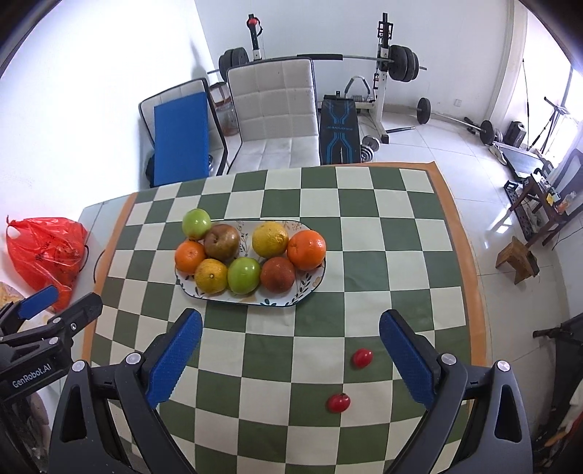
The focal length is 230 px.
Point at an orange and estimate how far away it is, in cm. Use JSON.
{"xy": [306, 247], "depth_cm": 33.9}
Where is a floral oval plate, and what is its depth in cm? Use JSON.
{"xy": [306, 282], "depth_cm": 36.5}
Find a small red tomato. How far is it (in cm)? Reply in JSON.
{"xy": [339, 402], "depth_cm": 26.1}
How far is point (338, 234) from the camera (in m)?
0.415
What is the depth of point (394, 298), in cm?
34.4
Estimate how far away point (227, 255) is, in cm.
36.8
